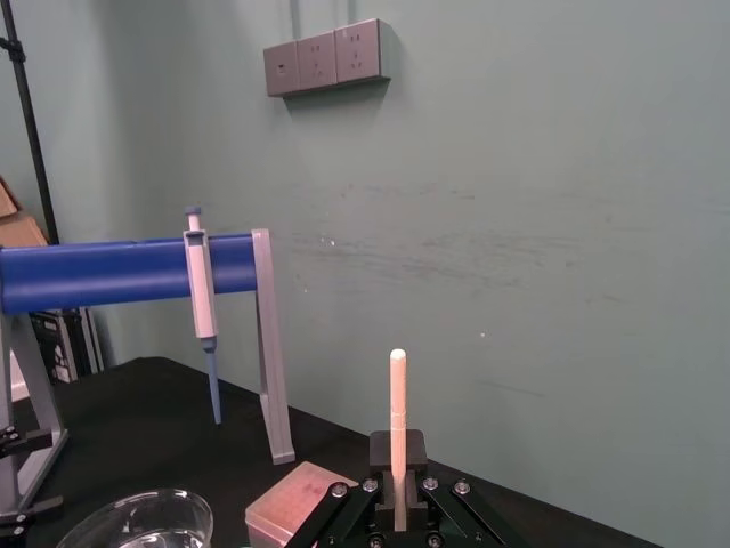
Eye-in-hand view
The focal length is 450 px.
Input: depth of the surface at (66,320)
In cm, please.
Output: around 146.7 cm
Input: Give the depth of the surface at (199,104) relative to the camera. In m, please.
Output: around 1.044 m
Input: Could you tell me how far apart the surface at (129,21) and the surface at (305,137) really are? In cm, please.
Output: around 65.1 cm
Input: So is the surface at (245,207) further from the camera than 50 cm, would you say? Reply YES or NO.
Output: YES
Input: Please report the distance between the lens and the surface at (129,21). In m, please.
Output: around 1.122 m
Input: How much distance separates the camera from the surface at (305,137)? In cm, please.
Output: around 88.6 cm
